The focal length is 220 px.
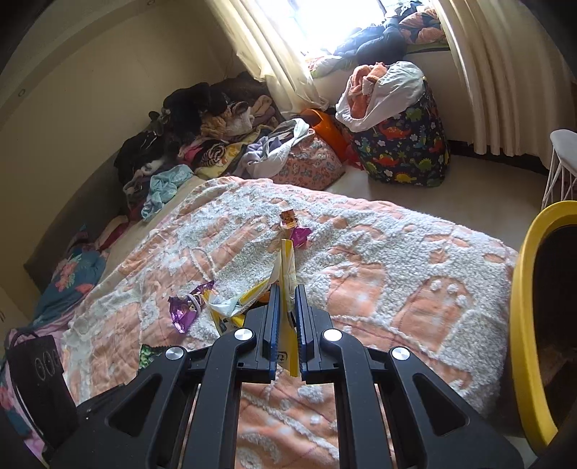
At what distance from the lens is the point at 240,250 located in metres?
0.320

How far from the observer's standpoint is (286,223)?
30.9 cm

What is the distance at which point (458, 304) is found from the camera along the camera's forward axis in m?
0.139

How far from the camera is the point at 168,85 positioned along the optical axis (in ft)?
5.564

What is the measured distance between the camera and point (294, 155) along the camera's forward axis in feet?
3.990

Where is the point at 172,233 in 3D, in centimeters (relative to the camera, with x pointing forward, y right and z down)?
(58.1, -33.2, -0.9)

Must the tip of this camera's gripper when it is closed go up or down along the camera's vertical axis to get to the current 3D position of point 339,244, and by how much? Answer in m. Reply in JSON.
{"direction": "up", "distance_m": 0.028}

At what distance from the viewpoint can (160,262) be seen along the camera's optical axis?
467 millimetres

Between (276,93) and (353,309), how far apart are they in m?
1.733

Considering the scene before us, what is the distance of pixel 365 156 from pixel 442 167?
1.369ft

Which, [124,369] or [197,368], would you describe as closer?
[197,368]

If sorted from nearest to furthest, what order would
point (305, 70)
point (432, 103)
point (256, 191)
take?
1. point (256, 191)
2. point (432, 103)
3. point (305, 70)

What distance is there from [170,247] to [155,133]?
1.405 m

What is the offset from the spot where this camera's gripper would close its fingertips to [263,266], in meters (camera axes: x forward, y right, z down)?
(0.159, -0.032, 0.002)

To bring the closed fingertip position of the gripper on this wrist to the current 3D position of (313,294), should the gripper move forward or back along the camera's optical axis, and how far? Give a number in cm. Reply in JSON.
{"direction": "forward", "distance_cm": 8.4}

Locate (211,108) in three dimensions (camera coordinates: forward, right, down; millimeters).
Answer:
(1329, -545, -915)

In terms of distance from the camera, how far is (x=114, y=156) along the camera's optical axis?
156.6cm

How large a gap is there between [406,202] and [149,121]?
235.1cm

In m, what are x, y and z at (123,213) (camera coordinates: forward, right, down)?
(1.598, -1.482, -0.214)

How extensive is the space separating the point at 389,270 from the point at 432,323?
70 mm

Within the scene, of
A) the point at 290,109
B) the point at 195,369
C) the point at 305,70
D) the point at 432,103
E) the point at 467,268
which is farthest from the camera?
the point at 290,109

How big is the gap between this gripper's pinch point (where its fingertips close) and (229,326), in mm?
58

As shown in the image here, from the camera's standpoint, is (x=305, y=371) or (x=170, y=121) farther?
(x=170, y=121)

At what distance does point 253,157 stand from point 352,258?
1.153 metres

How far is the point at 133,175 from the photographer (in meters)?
1.338

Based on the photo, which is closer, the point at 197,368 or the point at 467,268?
the point at 197,368

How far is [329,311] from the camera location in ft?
0.640
